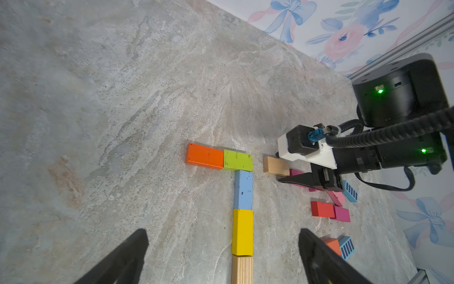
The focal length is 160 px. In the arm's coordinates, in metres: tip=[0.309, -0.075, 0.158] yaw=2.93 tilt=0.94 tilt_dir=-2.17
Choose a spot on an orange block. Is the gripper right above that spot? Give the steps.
Orange block: at (202, 156)
Going straight down, the gripper lands at: (173, 221)
Offset right in the picture ≈ 0.031 m
Offset up in the picture ≈ 0.088 m
Picture right, in the arm's axes = (cos(yaw), sin(yaw)) = (cos(2.93), sin(2.93)) = (-0.978, 0.210)
Picture up, in the arm's axes = (-sin(yaw), cos(yaw)) = (-0.210, -0.978)
Move = offset right × picture right + offset up × picture up = 0.031 × (-0.978, 0.210) + 0.088 × (-0.210, -0.978) = (-0.049, -0.080) m
New position = tip + move = (0.309, -0.075) + (-0.049, -0.080) = (0.260, -0.155) m
Length of the move = √((-0.049)² + (-0.080)²) = 0.094 m
Lined up (within 0.02 m)? 0.094 ≥ 0.02, so no
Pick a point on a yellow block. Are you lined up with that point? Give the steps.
Yellow block: at (243, 229)
Going straight down, the gripper lands at: (173, 221)
Offset right in the picture ≈ 0.106 m
Offset up in the picture ≈ -0.011 m
Picture right, in the arm's axes = (cos(yaw), sin(yaw)) = (cos(2.93), sin(2.93)) = (-0.978, 0.210)
Picture up, in the arm's axes = (-sin(yaw), cos(yaw)) = (-0.210, -0.978)
Move = offset right × picture right + offset up × picture up = 0.106 × (-0.978, 0.210) + (-0.011) × (-0.210, -0.978) = (-0.101, 0.033) m
New position = tip + move = (0.309, -0.075) + (-0.101, 0.033) = (0.208, -0.042) m
Length of the move = √((-0.101)² + 0.033²) = 0.106 m
Lined up (within 0.02 m)? 0.106 ≥ 0.02, so no
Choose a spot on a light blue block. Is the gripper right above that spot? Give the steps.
Light blue block: at (243, 176)
Going straight down, the gripper lands at: (173, 221)
Offset right in the picture ≈ 0.108 m
Offset up in the picture ≈ 0.064 m
Picture right, in the arm's axes = (cos(yaw), sin(yaw)) = (cos(2.93), sin(2.93)) = (-0.978, 0.210)
Picture up, in the arm's axes = (-sin(yaw), cos(yaw)) = (-0.210, -0.978)
Move = offset right × picture right + offset up × picture up = 0.108 × (-0.978, 0.210) + 0.064 × (-0.210, -0.978) = (-0.119, -0.040) m
New position = tip + move = (0.309, -0.075) + (-0.119, -0.040) = (0.190, -0.115) m
Length of the move = √((-0.119)² + (-0.040)²) = 0.126 m
Lined up (within 0.02 m)? 0.126 ≥ 0.02, so no
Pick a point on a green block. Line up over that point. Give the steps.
Green block: at (237, 161)
Going straight down, the gripper lands at: (173, 221)
Offset right in the picture ≈ 0.095 m
Offset up in the picture ≈ 0.088 m
Picture right, in the arm's axes = (cos(yaw), sin(yaw)) = (cos(2.93), sin(2.93)) = (-0.978, 0.210)
Picture up, in the arm's axes = (-sin(yaw), cos(yaw)) = (-0.210, -0.978)
Move = offset right × picture right + offset up × picture up = 0.095 × (-0.978, 0.210) + 0.088 × (-0.210, -0.978) = (-0.111, -0.066) m
New position = tip + move = (0.309, -0.075) + (-0.111, -0.066) = (0.198, -0.141) m
Length of the move = √((-0.111)² + (-0.066)²) = 0.129 m
Lined up already (within 0.02 m)? 0.129 ≥ 0.02, so no
